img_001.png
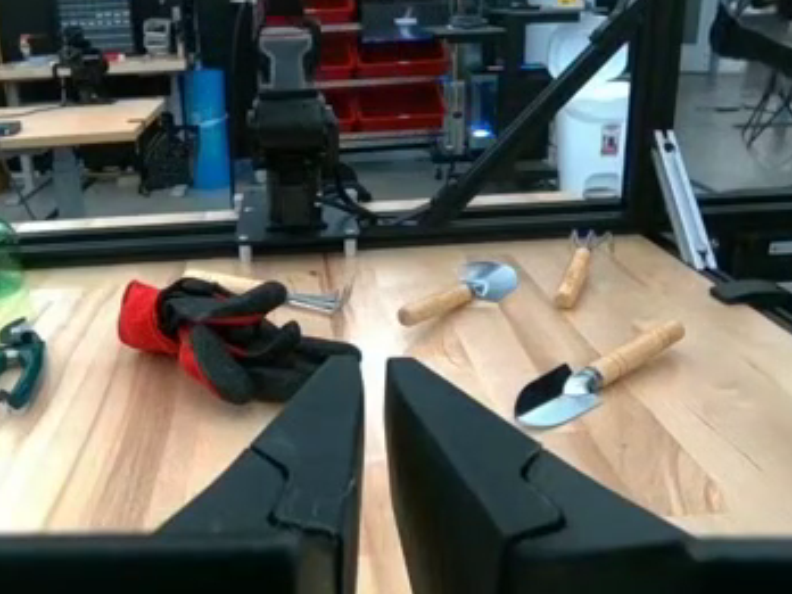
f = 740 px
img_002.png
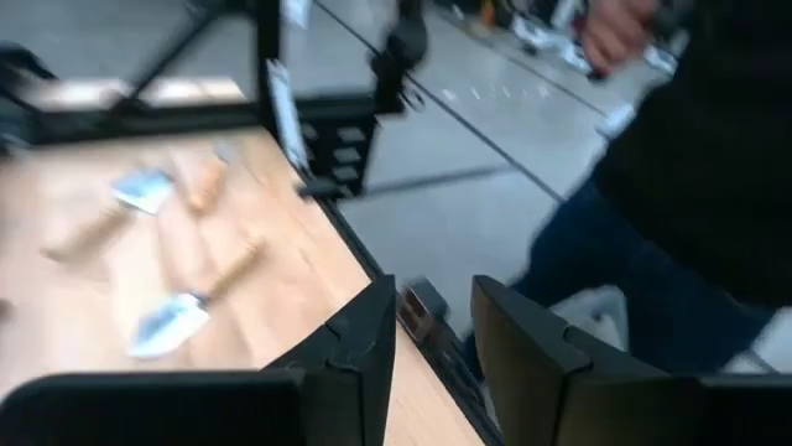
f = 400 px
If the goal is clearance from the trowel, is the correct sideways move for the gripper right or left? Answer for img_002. Right.
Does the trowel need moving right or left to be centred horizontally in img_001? Left.
